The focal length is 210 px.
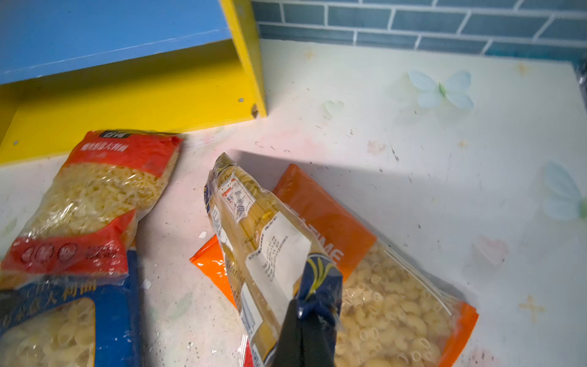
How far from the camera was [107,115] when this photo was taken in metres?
0.392

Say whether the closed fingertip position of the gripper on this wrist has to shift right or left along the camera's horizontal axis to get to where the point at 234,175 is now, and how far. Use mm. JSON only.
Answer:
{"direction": "left", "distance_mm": 62}

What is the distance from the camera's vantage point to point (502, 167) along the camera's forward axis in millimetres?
309

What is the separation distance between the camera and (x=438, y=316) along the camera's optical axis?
204mm

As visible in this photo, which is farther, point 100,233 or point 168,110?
point 168,110

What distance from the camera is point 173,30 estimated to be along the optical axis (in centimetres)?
25.1

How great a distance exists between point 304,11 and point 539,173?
474 millimetres

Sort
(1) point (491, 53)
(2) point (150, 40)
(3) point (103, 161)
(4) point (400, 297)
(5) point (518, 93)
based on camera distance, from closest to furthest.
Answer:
1. (4) point (400, 297)
2. (2) point (150, 40)
3. (3) point (103, 161)
4. (5) point (518, 93)
5. (1) point (491, 53)

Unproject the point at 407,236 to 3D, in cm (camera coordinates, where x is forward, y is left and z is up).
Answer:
(28.3, -14.9, -5.8)

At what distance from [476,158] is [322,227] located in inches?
10.53

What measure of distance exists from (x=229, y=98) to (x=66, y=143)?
0.306 meters

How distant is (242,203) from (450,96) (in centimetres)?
39.9

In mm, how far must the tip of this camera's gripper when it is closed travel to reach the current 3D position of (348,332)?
148

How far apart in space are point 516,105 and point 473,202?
0.195 m

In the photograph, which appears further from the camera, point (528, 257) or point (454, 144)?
point (454, 144)

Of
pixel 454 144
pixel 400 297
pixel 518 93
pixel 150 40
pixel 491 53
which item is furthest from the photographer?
pixel 491 53

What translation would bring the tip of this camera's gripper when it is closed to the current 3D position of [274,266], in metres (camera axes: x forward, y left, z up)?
(0.023, 0.013, 0.010)

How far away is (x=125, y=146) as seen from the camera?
0.308 meters

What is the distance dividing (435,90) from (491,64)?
0.121m

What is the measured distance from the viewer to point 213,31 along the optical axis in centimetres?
24.3

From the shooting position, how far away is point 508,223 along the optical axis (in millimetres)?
280

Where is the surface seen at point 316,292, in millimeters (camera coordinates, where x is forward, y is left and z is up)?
(86, -7, -39)

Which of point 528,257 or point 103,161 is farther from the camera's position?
point 103,161

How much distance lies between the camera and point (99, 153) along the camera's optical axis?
0.303 m

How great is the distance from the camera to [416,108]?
1.173 ft

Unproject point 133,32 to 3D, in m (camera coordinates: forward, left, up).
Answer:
(0.255, 0.203, 0.183)

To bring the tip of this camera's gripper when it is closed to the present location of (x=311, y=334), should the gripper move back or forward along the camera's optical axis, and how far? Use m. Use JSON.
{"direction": "back", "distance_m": 0.022}
